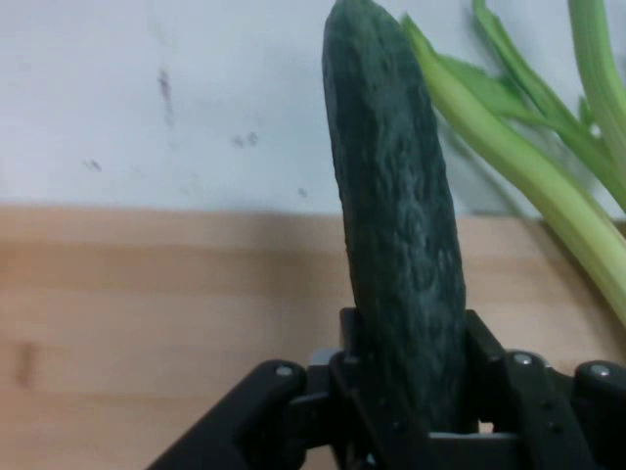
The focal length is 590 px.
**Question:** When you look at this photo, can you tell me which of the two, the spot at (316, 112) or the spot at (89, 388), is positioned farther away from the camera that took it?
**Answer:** The spot at (316, 112)

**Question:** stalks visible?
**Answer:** Yes

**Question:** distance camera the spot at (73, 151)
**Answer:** 12.7 in

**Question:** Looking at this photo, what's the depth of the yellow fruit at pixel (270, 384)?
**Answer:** This photo doesn't show any yellow fruit.

